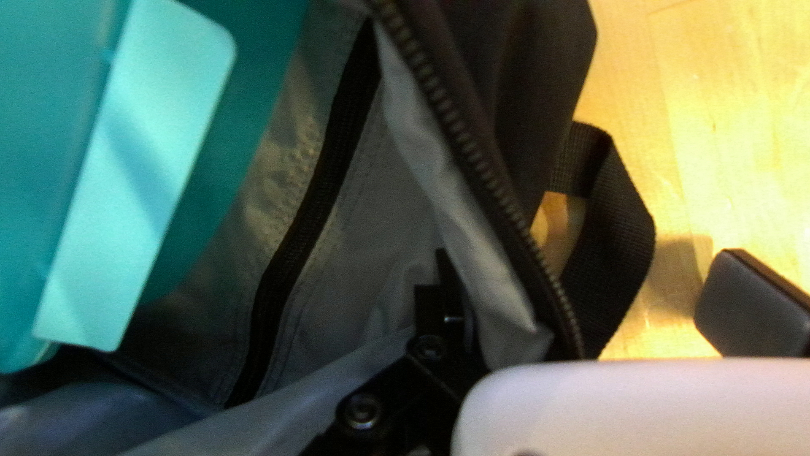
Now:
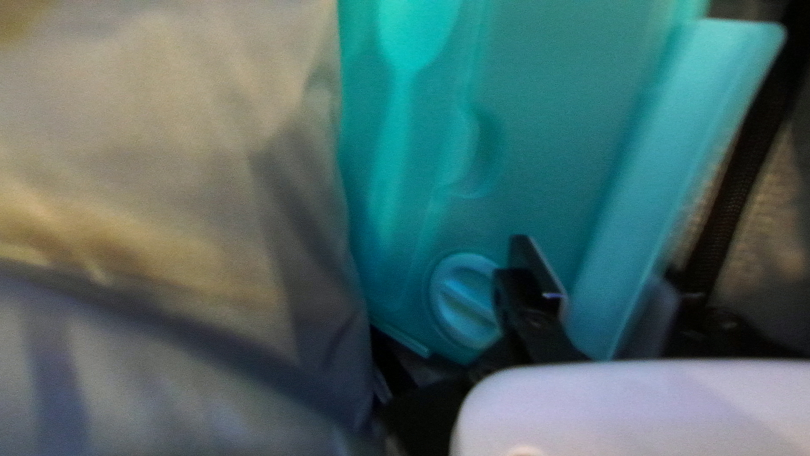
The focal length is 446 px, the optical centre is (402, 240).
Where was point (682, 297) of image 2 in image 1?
on the gripper
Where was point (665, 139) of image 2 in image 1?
[108, 106]
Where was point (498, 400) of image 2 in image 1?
on the gripper
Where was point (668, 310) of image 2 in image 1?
on the gripper
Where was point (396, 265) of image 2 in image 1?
out of view
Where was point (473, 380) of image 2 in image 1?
on the gripper
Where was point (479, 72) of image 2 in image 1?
out of view
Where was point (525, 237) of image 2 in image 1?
moved
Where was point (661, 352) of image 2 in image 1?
on the gripper
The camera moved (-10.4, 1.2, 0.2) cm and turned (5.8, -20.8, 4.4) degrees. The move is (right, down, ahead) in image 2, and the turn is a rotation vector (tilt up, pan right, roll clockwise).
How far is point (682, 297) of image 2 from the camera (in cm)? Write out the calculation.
Match in image 1: it moves with the camera, so can't triangulate
Depth by eye ≈ 12.1 cm
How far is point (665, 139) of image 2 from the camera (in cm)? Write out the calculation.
Match in image 1: (108, 106)
Lens distortion: small
Corrected for the turn = (108, 106) rotated by (-5.8, 20.8, -4.4) degrees = (300, 183)
Parallax in x = 300 − 665 = -365 px
Pixels from centre = 300 − 402 = -102 px
Depth = (focal length × move right − pixels from centre × move ahead) / parallax = (446 × (-10.4) − (-102) × 0.2) / (-365) = (-4638.4 − (-20.4)) / (-365) = -4618 / (-365) = 12.7 cm
